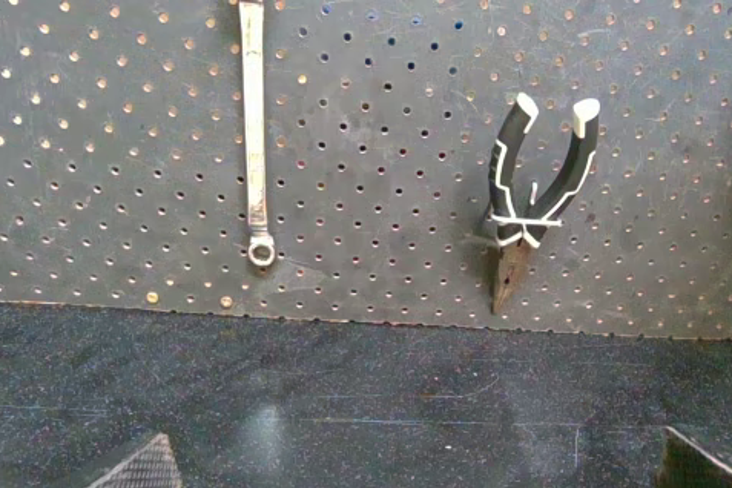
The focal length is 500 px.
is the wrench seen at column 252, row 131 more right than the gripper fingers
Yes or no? no
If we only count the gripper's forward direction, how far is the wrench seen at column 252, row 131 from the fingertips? roughly 0.25 meters
